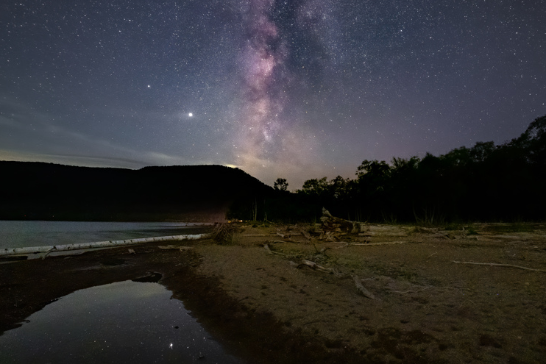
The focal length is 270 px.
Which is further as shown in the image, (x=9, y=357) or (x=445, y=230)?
(x=445, y=230)

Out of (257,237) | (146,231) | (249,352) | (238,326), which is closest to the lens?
(249,352)

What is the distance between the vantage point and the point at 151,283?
26.2ft

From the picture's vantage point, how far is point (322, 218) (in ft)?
57.7

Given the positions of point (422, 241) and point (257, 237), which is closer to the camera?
point (422, 241)

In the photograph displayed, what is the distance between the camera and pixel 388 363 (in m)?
3.10

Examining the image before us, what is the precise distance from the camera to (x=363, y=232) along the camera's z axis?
15.6 meters

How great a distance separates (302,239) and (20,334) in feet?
40.9

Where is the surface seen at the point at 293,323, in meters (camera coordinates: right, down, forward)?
(0.41, 2.45, 4.54)

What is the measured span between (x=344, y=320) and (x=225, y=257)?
732 centimetres

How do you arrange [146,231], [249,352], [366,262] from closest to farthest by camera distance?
1. [249,352]
2. [366,262]
3. [146,231]

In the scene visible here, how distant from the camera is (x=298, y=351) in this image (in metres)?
3.76

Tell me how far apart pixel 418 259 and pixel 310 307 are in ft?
15.8

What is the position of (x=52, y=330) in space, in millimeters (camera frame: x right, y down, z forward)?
(-3588, 2514, 5007)

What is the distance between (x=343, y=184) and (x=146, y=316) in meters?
53.6

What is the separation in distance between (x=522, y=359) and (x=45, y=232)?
45023 mm

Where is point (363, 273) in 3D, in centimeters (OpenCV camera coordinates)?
(251, 251, 688)

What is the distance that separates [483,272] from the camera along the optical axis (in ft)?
18.8

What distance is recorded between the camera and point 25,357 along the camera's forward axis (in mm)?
4160

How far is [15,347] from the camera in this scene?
14.7 ft

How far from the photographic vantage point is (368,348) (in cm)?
346

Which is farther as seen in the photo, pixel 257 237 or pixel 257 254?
pixel 257 237

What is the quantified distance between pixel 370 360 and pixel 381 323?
909mm
